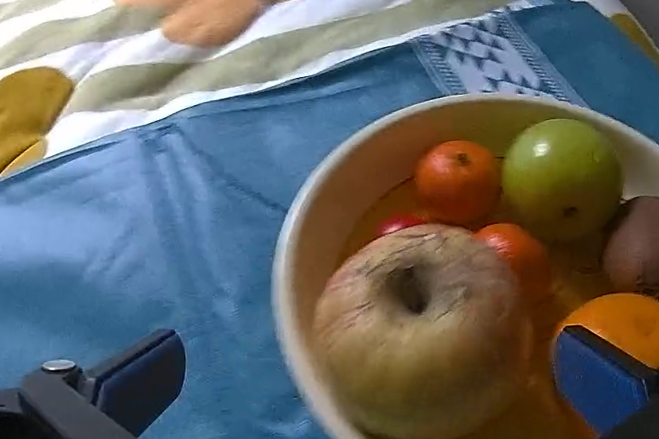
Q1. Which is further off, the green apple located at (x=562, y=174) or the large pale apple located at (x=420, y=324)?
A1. green apple

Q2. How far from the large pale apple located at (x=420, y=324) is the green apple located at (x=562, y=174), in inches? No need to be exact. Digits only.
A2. 4

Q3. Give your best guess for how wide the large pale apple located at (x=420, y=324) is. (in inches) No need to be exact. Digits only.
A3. 3

